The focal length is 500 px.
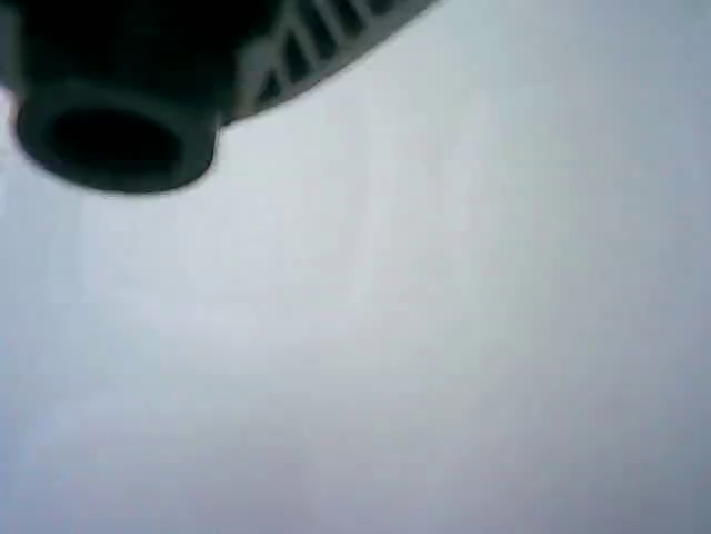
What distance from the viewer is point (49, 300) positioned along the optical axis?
221mm

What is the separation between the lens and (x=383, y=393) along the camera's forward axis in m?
0.23

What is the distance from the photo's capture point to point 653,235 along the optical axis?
21.7 centimetres

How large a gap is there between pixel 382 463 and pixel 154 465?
0.349 ft

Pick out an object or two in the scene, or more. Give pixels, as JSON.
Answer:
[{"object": "short black tubular sleeve", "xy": [117, 134]}]

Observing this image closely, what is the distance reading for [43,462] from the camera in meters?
0.23

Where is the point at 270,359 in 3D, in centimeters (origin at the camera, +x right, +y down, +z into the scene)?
(-4.4, 4.2, 22.6)

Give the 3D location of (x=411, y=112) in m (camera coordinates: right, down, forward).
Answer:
(0.018, -0.064, 0.208)

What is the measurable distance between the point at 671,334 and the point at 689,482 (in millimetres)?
74

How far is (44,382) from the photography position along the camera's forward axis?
22.8cm

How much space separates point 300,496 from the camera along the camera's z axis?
0.779ft

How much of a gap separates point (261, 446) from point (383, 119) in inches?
6.18

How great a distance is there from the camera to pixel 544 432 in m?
0.23

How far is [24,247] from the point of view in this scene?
0.22 m

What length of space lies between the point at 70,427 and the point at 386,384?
0.15 m
